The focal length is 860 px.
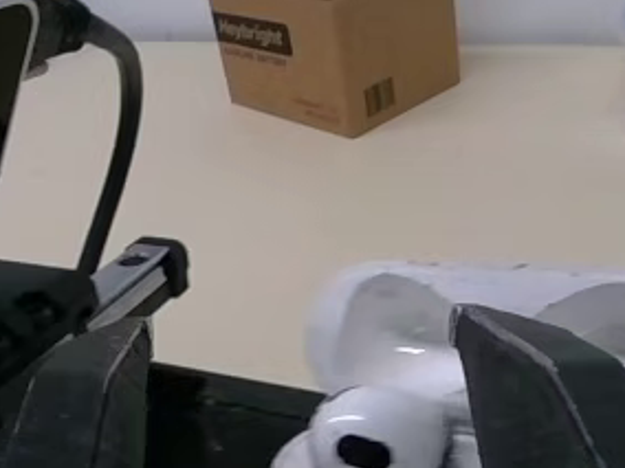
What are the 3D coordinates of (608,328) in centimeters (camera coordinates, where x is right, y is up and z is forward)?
(3.9, -1.3, 11.9)

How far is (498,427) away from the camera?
0.298 feet

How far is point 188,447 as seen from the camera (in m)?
0.145

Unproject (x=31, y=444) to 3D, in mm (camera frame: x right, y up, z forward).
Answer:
(-23, -17, 69)

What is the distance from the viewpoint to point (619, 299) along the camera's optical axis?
0.384 feet

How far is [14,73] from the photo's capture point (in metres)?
0.130

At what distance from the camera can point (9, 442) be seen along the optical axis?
7.0 centimetres

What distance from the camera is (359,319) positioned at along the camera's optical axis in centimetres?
13.5

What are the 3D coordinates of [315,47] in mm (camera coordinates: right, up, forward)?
(1, 118, 550)

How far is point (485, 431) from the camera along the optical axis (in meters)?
0.094

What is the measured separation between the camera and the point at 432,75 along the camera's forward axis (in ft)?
1.946

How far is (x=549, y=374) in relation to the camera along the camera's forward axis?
0.079 m
